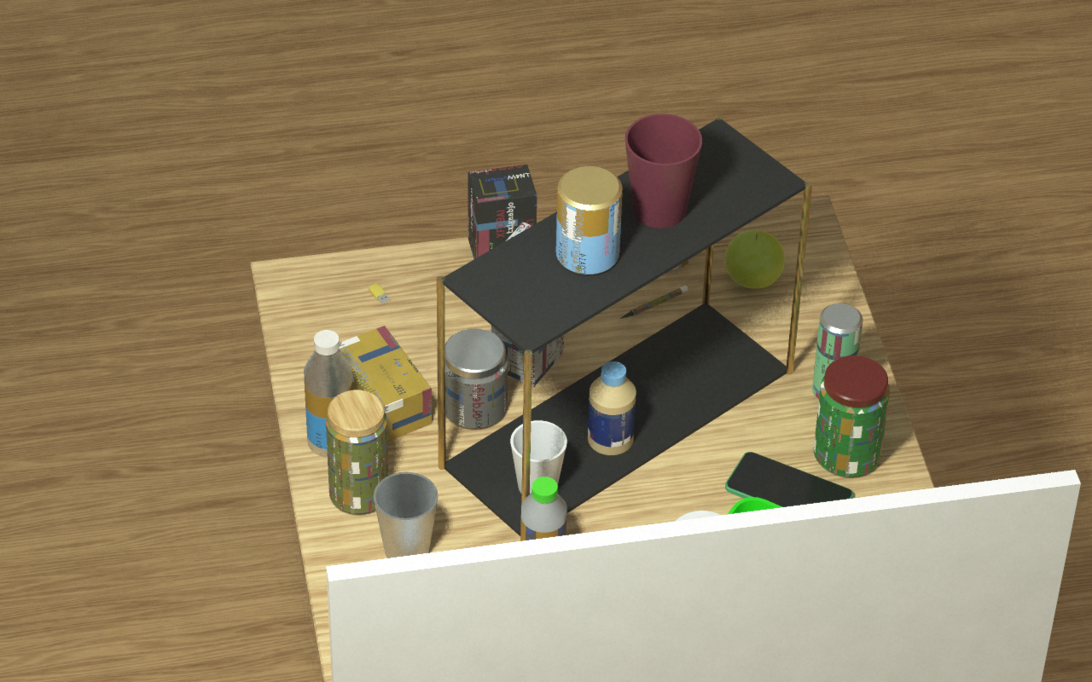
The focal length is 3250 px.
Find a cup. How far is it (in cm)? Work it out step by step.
Position in the image: (405, 513)
Edges: (377, 517), (435, 510)
Span in the image = √((435 − 377)² + (517 − 510)²) = 58 px
Physical span ≈ 6.8 cm
Depth = focal length × physical span / span in the image = 3250 × 6.8 / 58 = 381.0 cm
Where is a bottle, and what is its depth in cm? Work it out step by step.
Position in the image: (612, 411)
Edges: (588, 407), (634, 409)
Span in the image = √((634 − 588)² + (409 − 407)²) = 46 px
Physical span ≈ 5.5 cm
Depth = focal length × physical span / span in the image = 3250 × 5.5 / 46 = 388.6 cm
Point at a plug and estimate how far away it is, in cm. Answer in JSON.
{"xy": [379, 293], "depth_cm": 419.0}
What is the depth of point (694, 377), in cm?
409.7
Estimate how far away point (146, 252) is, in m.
5.548
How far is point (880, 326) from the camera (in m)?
5.452
